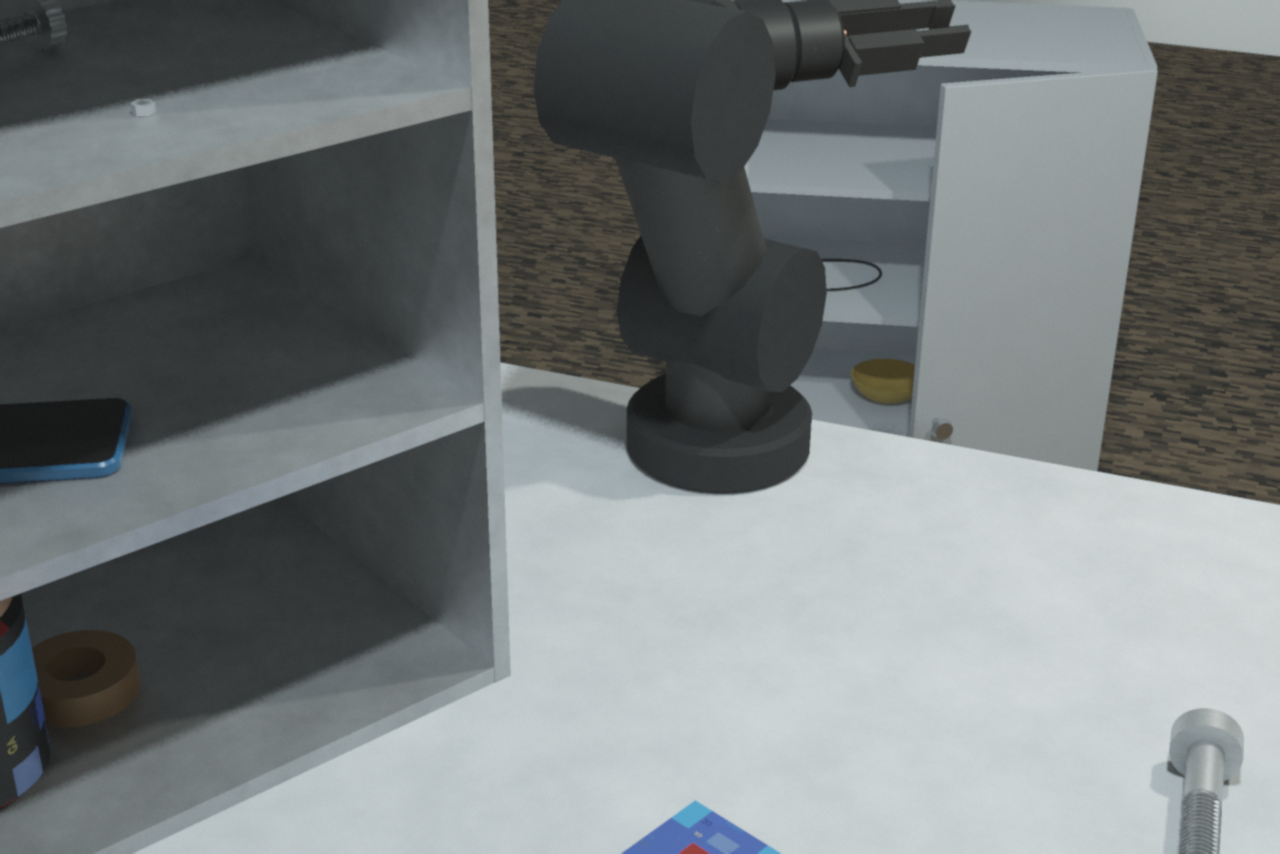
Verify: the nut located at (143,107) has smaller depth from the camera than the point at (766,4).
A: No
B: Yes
B: Yes
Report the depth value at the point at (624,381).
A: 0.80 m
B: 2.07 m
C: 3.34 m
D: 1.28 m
C: 3.34 m
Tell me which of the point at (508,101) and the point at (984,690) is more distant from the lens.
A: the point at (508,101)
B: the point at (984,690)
A: the point at (508,101)
